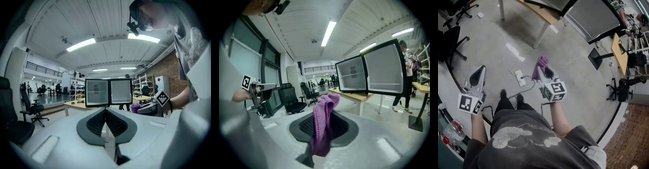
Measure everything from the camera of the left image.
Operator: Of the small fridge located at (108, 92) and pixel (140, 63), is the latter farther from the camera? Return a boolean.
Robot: true
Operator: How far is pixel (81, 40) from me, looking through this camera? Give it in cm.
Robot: approx. 141.1 cm
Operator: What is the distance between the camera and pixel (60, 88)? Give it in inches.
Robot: approx. 140.7 in
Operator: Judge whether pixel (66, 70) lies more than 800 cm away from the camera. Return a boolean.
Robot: false
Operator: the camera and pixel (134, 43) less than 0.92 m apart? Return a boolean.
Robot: false
